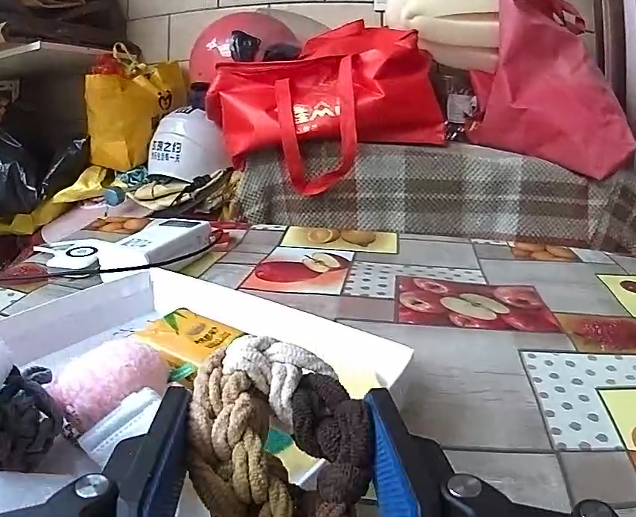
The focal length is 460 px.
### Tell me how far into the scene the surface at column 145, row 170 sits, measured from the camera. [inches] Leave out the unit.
37.8

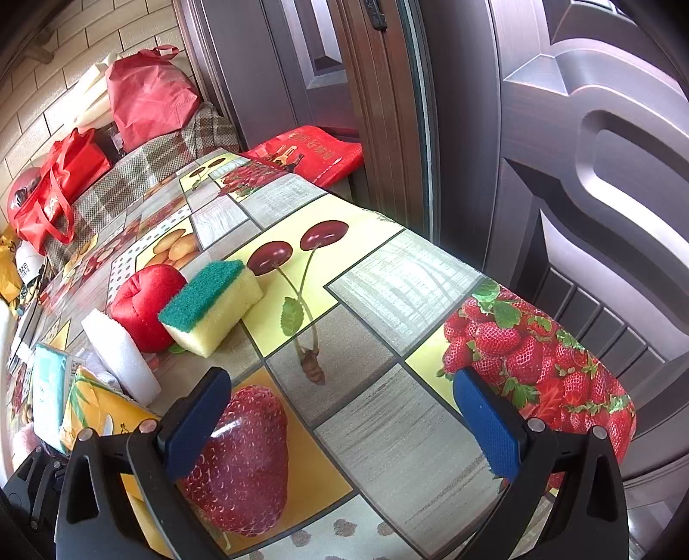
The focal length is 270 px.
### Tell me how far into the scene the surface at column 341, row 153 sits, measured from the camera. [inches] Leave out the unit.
21.9

